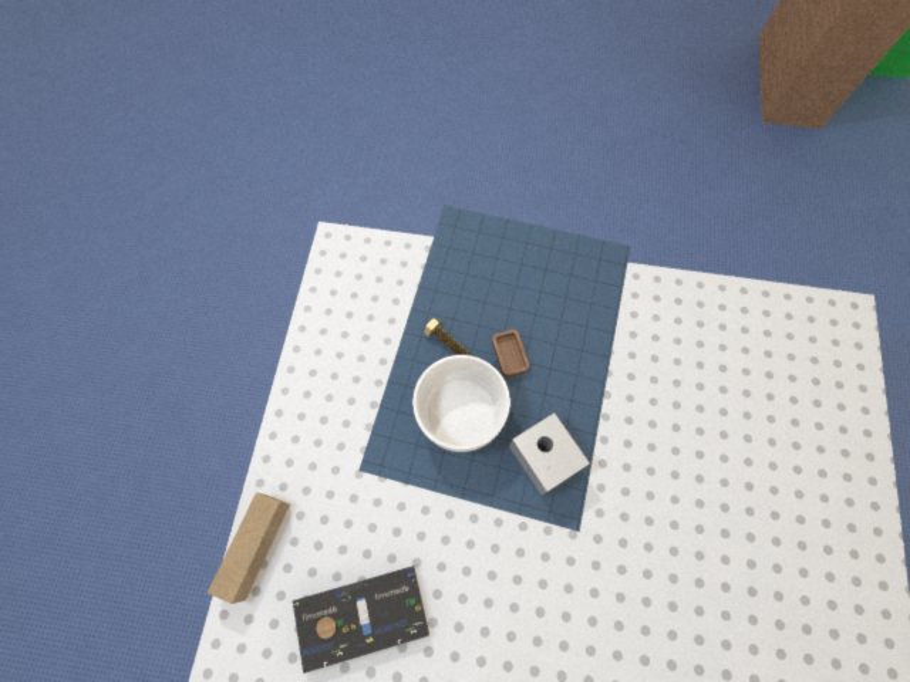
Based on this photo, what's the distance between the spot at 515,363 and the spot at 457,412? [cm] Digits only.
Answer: 13.4
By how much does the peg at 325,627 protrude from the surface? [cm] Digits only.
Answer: 0.7
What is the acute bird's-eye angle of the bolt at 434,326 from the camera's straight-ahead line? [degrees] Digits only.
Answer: 45
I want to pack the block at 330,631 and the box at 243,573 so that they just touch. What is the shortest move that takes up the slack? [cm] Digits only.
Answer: 7.1
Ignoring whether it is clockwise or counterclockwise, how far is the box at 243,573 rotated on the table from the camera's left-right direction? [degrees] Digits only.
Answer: 69
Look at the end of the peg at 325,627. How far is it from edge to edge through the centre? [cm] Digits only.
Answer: 2.7
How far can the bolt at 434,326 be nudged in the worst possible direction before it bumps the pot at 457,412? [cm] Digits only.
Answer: 1.3
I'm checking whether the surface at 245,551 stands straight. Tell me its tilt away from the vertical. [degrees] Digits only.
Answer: 89
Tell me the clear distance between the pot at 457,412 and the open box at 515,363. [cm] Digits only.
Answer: 3.1
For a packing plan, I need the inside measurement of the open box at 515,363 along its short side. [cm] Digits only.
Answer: 3.6
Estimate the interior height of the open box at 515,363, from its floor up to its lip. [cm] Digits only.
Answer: 1.3
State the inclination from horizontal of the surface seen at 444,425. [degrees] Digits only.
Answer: 0
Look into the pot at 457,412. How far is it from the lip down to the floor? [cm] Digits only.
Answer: 8.4
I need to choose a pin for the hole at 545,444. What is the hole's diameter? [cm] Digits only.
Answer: 2.6
